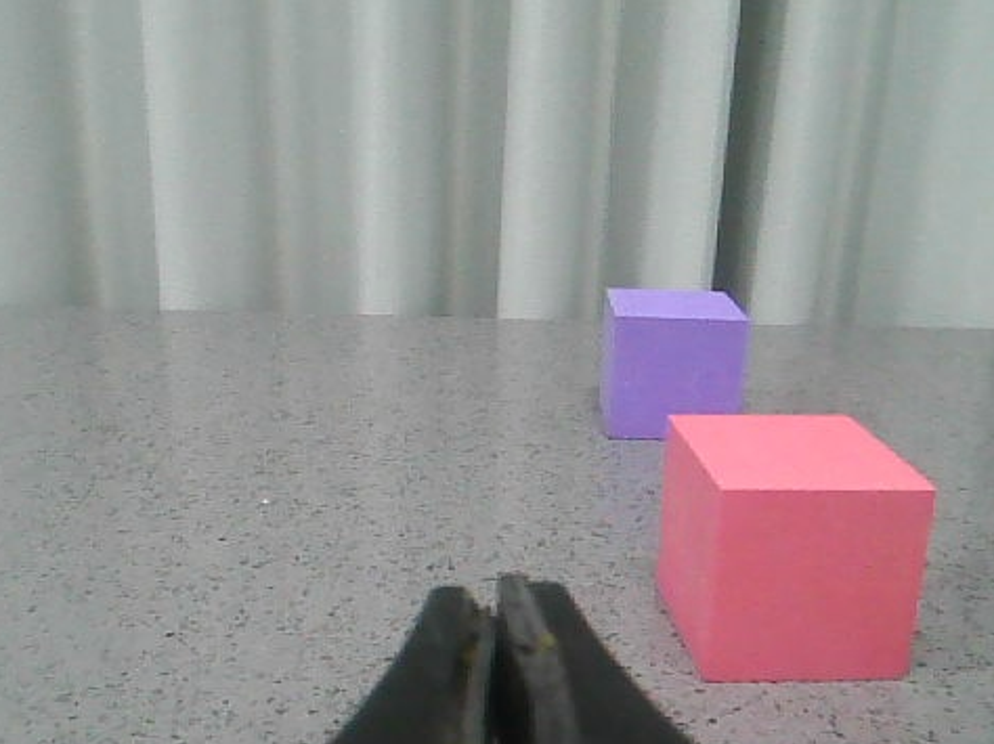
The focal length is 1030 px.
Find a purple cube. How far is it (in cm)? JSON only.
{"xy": [674, 363], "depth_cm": 47.1}
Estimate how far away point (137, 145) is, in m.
0.690
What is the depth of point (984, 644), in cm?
31.9
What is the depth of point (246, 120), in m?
0.690
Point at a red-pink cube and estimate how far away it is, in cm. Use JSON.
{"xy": [793, 550], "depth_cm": 28.3}
